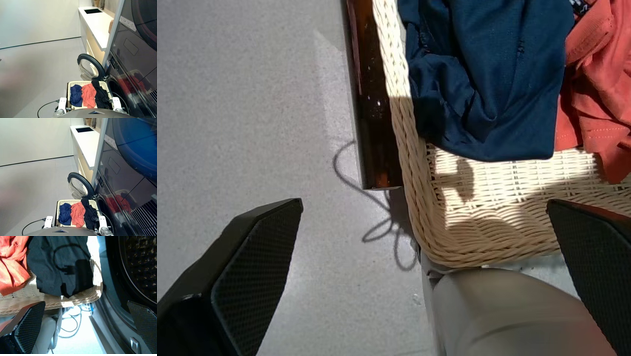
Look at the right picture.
1. Please report the distance between the lens and the dark bar at [372, 112].
27.5cm.
2. Who's farther from the camera here, the point at [329, 66] or the point at [385, 12]?
The point at [329, 66].
3. So how far away from us is the point at [211, 151] in this picture?
62.8cm.
4. For this image, determine the depth of the point at [426, 28].
23.8cm.
